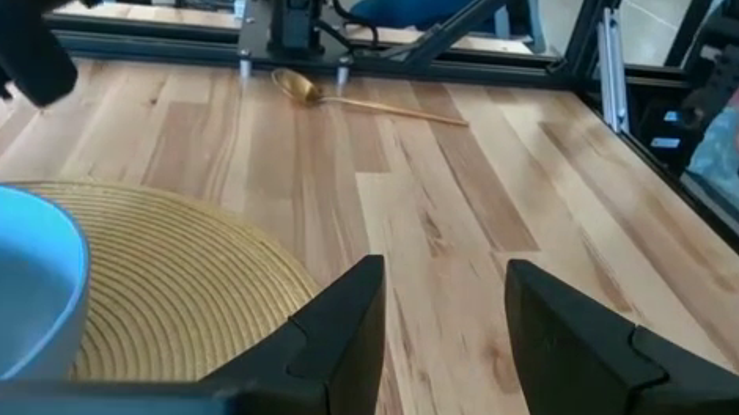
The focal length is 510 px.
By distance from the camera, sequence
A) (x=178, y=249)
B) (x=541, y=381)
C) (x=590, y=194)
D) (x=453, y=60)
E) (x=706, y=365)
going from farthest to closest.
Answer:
(x=453, y=60)
(x=590, y=194)
(x=178, y=249)
(x=541, y=381)
(x=706, y=365)

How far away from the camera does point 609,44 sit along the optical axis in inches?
23.75

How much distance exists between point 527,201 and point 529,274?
36.6 cm

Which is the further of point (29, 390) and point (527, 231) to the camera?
point (527, 231)

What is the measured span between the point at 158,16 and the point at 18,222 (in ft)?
1.56

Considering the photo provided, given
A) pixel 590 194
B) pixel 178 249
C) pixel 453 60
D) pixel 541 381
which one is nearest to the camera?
pixel 541 381

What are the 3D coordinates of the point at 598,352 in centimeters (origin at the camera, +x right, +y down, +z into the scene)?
(3.1, 1.9, 6.6)

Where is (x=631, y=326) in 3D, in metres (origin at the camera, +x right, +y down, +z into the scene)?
(0.039, 0.018, 0.073)

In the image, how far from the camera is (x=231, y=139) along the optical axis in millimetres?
469

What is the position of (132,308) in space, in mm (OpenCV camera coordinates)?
(-135, 58, 305)

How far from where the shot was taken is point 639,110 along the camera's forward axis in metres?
0.69

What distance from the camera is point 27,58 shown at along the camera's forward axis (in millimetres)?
256

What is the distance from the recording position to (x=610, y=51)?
603mm

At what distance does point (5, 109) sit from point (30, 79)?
0.824 ft

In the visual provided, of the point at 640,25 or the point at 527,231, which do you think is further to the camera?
the point at 640,25

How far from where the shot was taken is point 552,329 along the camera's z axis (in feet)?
0.26

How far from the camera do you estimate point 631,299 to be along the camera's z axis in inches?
14.13

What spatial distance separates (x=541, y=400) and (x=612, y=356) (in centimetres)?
2.5

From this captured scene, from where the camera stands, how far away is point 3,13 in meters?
0.24

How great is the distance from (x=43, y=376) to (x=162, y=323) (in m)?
0.09

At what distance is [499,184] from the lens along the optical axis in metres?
0.46

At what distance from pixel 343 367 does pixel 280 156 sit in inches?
15.91
